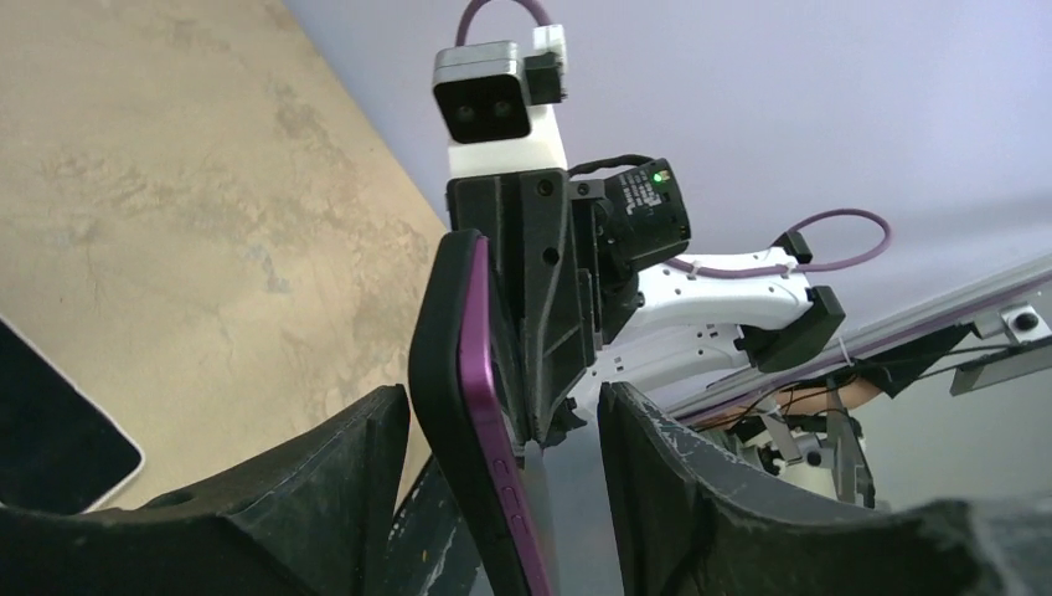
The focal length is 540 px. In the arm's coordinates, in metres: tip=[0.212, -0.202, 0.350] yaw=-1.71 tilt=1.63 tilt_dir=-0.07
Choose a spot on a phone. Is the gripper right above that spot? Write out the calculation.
Phone: at (71, 458)
Where the gripper would land: below the image
Gap right in the image ≈ -0.039 m
Gap up in the image ≈ 0.085 m
Image right, in the arm's axes = (cos(yaw), sin(yaw)) = (cos(-1.71), sin(-1.71)) = (-0.139, -0.990)
Image up, in the arm's axes = (-sin(yaw), cos(yaw)) = (0.990, -0.139)
Move = gap right × image right + gap up × image up = -0.039 × (-0.139, -0.990) + 0.085 × (0.990, -0.139) = (0.090, 0.027) m
New position = tip + move = (0.212, -0.202) + (0.090, 0.027) = (0.302, -0.175) m
Length of the move = √(0.090² + 0.027²) = 0.094 m
Lined up (within 0.02 m)? 0.094 ≥ 0.02, so no
